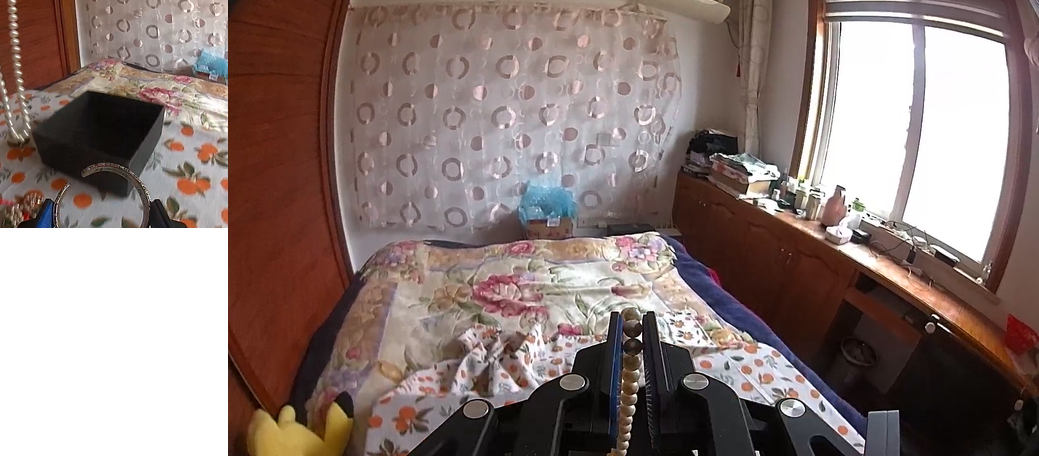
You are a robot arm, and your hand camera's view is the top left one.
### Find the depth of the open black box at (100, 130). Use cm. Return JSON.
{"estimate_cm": 31.6}

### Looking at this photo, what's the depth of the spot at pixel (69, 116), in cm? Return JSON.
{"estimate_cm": 28.4}

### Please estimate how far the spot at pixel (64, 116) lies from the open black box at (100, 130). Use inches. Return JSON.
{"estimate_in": 2.7}

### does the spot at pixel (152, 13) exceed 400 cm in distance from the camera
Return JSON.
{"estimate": false}

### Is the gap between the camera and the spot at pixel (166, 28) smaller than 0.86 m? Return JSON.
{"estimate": false}

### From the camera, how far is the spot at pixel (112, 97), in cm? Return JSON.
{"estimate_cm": 29.9}

